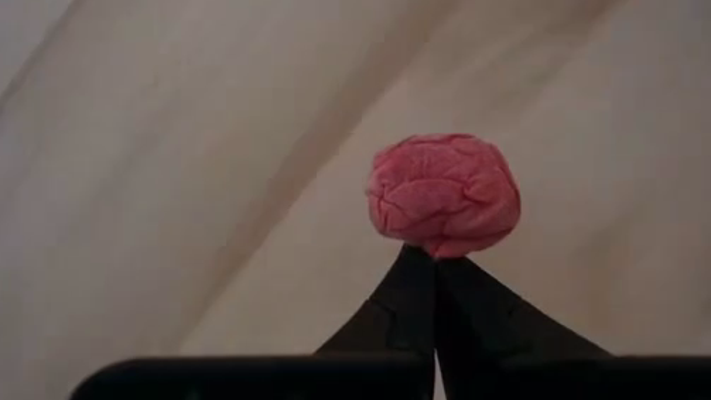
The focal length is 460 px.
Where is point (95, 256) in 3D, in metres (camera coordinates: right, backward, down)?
(-0.113, -0.207, 0.025)

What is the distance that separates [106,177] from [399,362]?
20.6 cm

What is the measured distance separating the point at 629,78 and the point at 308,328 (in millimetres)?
152

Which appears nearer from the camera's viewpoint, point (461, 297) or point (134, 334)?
point (461, 297)

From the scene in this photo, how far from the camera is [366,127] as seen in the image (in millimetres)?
179

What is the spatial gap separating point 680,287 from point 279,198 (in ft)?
0.496

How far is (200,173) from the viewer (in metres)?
0.196

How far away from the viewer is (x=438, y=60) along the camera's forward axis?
0.173 m

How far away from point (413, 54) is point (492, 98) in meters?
0.035

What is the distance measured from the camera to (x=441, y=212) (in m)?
0.099

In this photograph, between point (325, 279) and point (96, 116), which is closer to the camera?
point (325, 279)

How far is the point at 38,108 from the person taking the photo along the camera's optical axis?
217mm

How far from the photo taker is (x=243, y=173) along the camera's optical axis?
0.628ft

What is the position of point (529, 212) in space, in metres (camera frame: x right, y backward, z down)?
(0.064, -0.163, 0.005)

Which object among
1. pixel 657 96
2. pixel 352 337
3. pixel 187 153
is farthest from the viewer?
pixel 187 153

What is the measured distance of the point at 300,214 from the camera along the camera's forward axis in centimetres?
18.5

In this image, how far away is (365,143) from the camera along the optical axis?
179mm

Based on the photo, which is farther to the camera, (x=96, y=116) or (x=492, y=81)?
(x=96, y=116)

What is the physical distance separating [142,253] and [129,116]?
0.060 metres

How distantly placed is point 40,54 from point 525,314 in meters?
0.242

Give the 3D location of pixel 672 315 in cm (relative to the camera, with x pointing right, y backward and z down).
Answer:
(11.0, -15.1, 4.0)

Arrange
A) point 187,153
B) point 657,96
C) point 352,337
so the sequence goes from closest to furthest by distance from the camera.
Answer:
point 352,337 → point 657,96 → point 187,153

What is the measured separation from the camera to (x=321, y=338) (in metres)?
0.182
